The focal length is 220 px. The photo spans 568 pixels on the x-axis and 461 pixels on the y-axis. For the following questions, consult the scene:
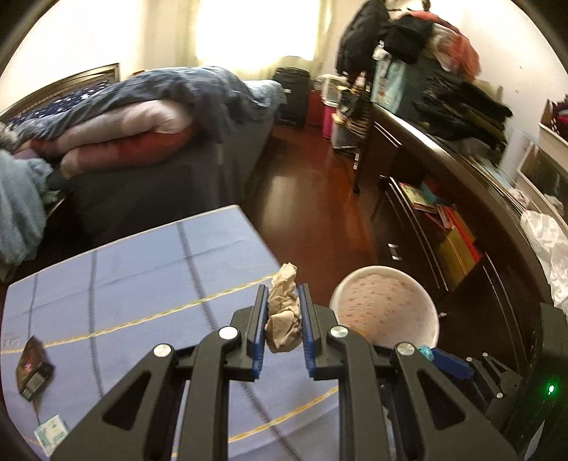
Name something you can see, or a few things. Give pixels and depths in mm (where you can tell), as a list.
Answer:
- cream walls (88, 38)
- dark dresser (419, 227): 642 mm
- polished red-brown wood floor (309, 198): 1351 mm
- bright window (256, 28)
- bed (149, 170): 466 mm
- black suitcase (292, 95): 2220 mm

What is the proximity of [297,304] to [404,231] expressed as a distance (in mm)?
769

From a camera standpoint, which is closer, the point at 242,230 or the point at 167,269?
the point at 167,269

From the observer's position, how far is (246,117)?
77.7 cm

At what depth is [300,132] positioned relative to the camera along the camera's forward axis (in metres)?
2.32

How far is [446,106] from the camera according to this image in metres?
0.47

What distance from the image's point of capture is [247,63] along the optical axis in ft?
7.14

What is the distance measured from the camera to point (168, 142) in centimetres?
41.3

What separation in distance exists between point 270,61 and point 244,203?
227.4 cm

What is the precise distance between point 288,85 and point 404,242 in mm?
2319

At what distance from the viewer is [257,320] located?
3.31 inches

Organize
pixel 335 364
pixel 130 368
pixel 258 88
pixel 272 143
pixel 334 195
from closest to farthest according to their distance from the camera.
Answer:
pixel 335 364
pixel 130 368
pixel 258 88
pixel 334 195
pixel 272 143

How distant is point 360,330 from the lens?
1.826ft

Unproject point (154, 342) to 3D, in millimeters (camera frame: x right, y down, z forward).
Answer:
(-145, 119, 189)

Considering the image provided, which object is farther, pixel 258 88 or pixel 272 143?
pixel 272 143

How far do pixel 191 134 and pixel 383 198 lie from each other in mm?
859

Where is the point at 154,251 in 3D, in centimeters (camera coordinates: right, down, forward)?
(-19.3, 2.4, 28.2)

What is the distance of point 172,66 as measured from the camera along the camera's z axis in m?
2.09
